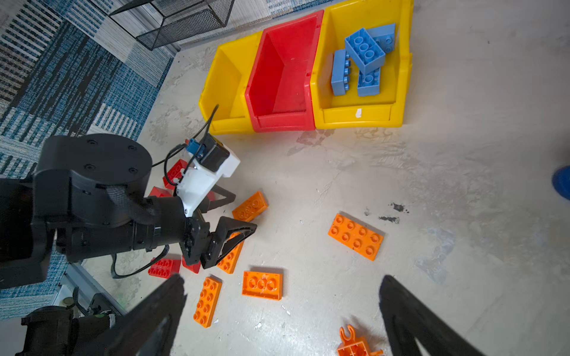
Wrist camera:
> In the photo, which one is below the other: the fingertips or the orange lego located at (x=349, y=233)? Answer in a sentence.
The fingertips appear below the orange lego located at (x=349, y=233) in the photo.
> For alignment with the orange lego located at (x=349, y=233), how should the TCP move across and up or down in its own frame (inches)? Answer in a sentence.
It's 3.7 inches right and 3.9 inches down in the gripper's frame.
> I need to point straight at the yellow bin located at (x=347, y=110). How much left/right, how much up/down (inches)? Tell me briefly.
Approximately 3.8 inches right and 1.4 inches up.
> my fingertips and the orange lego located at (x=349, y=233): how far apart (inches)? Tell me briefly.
7.8 inches in a straight line.
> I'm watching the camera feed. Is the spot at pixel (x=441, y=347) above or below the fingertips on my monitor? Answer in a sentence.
The spot at pixel (x=441, y=347) appears below the fingertips in the picture.
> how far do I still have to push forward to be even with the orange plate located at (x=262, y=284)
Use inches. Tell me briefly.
Looks like 5.5 inches.
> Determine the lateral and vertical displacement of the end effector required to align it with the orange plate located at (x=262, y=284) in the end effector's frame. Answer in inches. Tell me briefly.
Go 1.0 inches left and 7.4 inches down.
